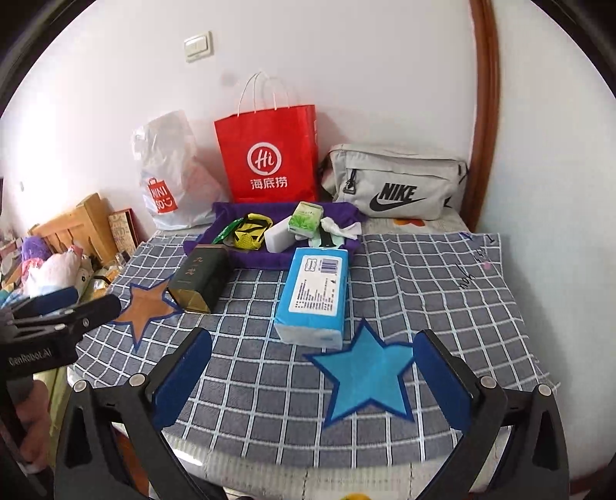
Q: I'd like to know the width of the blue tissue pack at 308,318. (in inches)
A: Around 3.5 in, I'd say.
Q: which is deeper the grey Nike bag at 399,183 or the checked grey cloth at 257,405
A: The grey Nike bag is further away.
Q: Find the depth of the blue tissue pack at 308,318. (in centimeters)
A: Somewhere near 30.1 cm.
